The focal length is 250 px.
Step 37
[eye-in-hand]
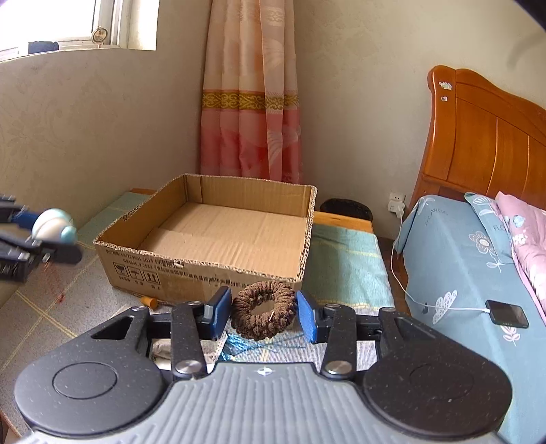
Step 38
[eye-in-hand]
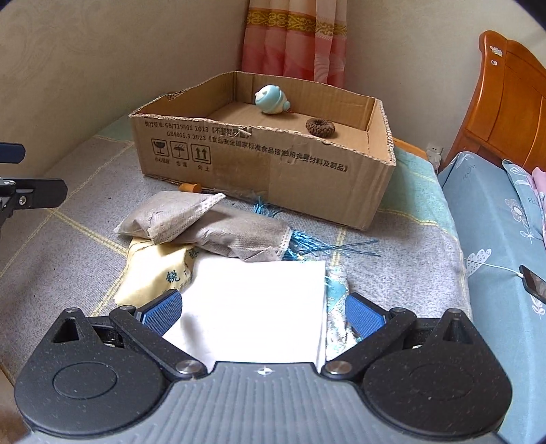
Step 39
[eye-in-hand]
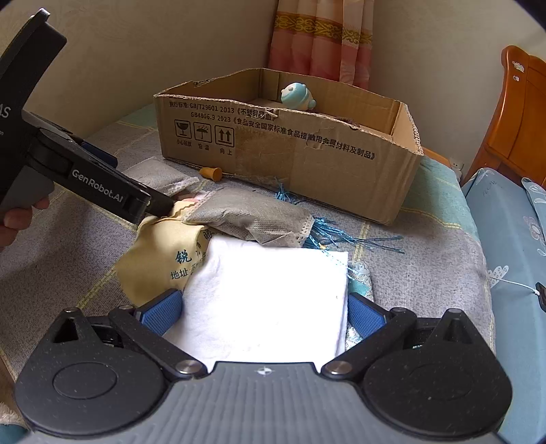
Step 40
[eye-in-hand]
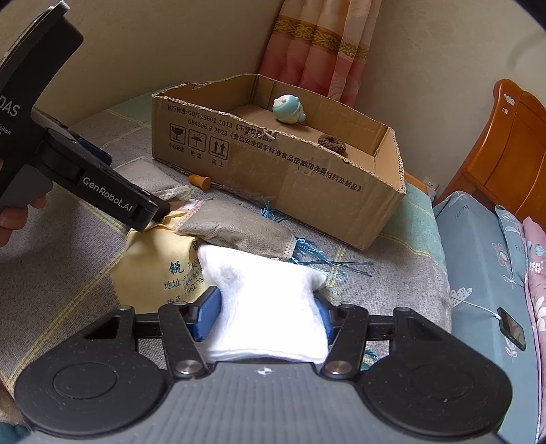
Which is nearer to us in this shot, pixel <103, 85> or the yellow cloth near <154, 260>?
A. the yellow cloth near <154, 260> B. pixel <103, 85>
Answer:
A.
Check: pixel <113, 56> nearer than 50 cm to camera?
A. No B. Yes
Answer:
B.
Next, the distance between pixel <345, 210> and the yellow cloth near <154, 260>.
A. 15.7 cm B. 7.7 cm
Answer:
A.
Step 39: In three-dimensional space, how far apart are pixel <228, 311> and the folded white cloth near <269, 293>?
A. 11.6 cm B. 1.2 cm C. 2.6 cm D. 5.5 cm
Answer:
C.
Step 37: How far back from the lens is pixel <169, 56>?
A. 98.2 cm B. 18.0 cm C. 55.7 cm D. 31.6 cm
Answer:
C.
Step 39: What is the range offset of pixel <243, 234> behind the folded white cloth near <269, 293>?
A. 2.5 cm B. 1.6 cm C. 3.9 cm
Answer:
C.
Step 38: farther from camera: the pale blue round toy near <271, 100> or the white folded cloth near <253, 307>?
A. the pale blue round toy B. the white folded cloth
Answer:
A.
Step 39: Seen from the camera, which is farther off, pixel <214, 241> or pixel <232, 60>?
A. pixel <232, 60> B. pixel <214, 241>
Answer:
A.
